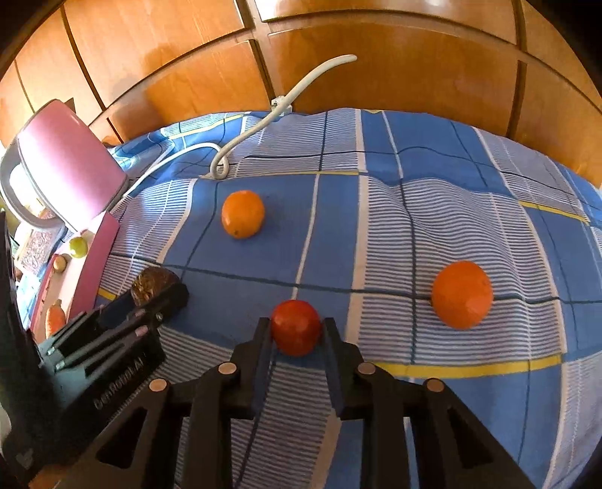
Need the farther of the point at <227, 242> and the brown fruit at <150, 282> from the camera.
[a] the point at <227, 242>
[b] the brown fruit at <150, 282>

a

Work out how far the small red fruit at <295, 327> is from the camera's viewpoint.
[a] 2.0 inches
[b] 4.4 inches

b

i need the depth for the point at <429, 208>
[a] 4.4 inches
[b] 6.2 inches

b

